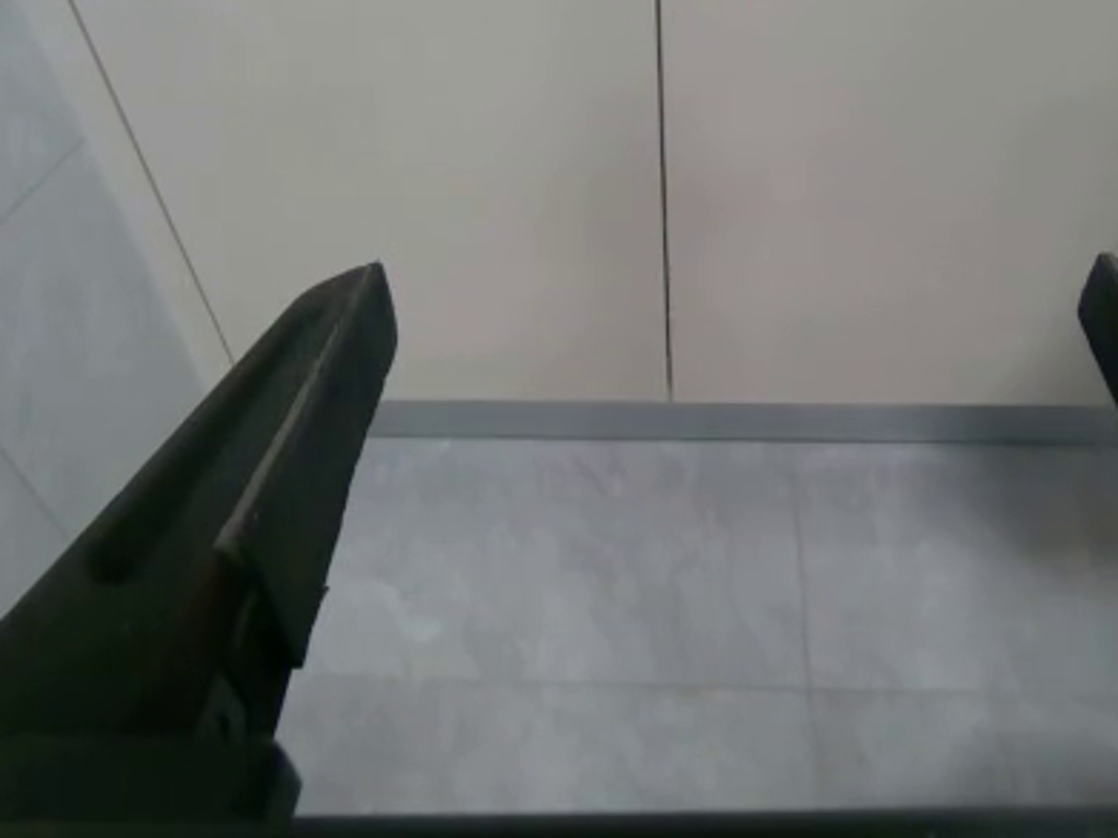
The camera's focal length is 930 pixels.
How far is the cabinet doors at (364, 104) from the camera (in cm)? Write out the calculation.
Physical span ~ 41.8 cm
Endpoints: (115, 104), (659, 104)
Span in the image = 659 - 115 = 544 px
Distance from the camera = focal length * physical span / span in the image = 930 * 41.8 / 544 = 71.5 cm
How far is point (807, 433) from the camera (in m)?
1.04
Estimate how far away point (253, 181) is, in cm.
74.7
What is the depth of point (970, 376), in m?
0.91
